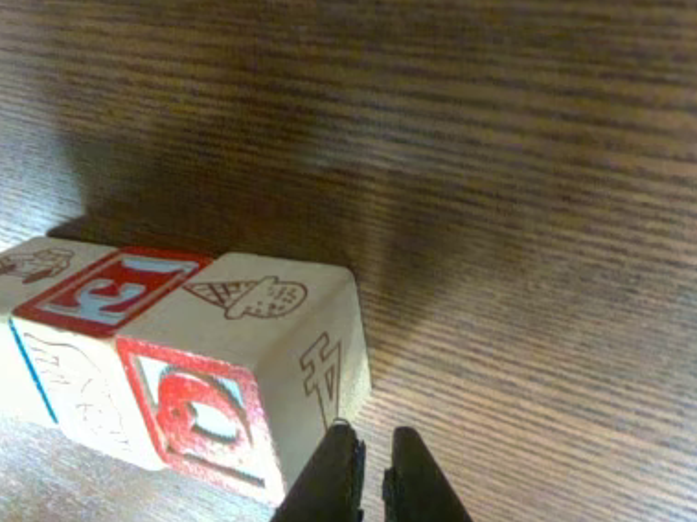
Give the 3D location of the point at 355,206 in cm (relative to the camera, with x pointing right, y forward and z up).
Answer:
(0.1, 10.2, 0.9)

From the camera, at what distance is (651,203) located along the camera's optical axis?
0.257 feet

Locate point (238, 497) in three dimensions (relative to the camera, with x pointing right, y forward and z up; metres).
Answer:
(-0.030, 0.169, -0.065)

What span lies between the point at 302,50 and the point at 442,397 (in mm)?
67

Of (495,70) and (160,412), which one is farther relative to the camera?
(160,412)

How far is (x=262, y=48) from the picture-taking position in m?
0.10

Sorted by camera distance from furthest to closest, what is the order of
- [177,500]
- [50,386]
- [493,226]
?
[177,500] → [50,386] → [493,226]

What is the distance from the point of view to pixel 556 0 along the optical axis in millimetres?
72

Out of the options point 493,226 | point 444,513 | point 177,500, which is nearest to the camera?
point 444,513

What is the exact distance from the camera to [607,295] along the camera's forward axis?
0.287ft

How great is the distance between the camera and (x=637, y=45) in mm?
70

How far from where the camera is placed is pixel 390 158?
9.5 cm

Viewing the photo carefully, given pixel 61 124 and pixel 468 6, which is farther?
pixel 61 124

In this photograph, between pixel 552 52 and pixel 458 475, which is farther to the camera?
pixel 458 475

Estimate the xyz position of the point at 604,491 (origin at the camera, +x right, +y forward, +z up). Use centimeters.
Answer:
(4.5, 10.5, -4.1)

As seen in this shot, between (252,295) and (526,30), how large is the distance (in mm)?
61

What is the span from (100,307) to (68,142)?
0.04 metres

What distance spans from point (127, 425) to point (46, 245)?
0.182 feet

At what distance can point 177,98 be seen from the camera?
0.11m

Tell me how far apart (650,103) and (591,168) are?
0.44 inches

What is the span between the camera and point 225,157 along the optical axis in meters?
0.11

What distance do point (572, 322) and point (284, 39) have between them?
0.06 meters

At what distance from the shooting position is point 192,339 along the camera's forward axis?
9.5 centimetres
